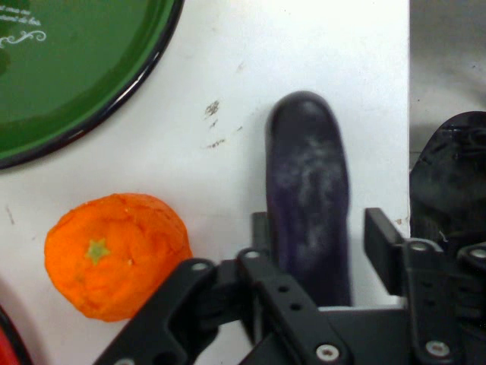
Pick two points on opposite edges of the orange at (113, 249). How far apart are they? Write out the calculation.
True span ≈ 6.1 cm
Opposite edges: (65, 298), (162, 200)
Apparent span = √((162 − 65)² + (298 − 200)²) = 138 px
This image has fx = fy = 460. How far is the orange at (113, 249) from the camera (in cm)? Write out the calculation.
Distance from the camera = focal length × true span / apparent span = 460 × 6.1 / 138 = 20.3 cm
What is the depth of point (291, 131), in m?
0.207
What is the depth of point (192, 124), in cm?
25.0
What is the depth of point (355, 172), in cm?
24.0
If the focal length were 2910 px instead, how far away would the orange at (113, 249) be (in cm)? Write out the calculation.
Distance from the camera = focal length × true span / apparent span = 2910 × 6.1 / 138 = 128.6 cm
